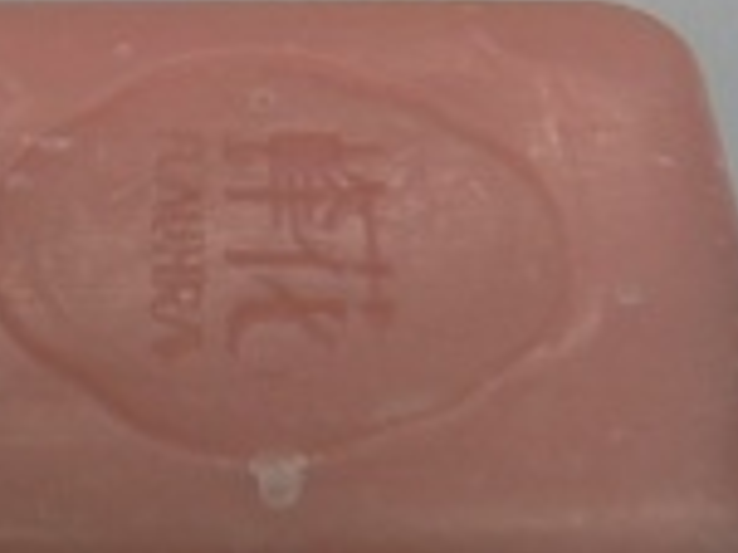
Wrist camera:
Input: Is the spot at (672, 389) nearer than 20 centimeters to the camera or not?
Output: Yes.
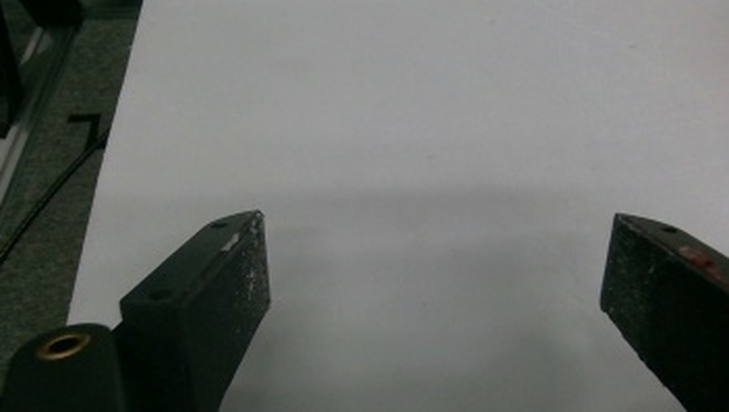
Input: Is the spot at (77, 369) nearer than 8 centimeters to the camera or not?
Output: Yes.
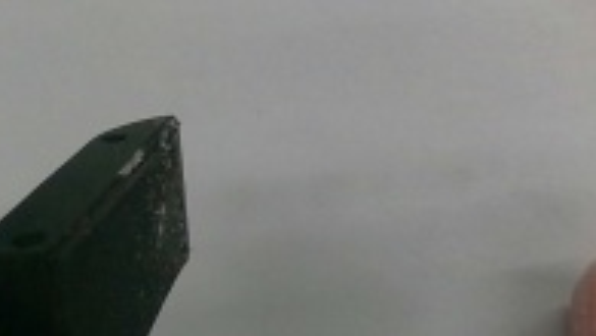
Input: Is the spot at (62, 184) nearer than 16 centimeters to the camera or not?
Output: Yes.
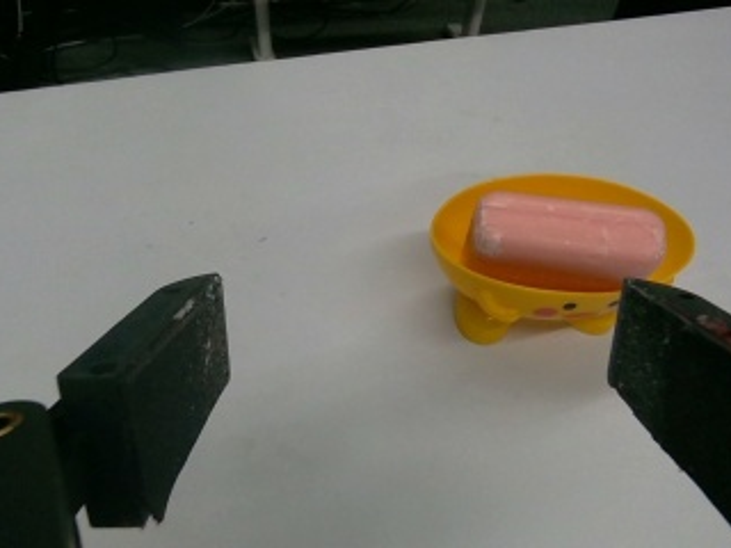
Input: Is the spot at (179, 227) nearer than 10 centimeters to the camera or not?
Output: No.
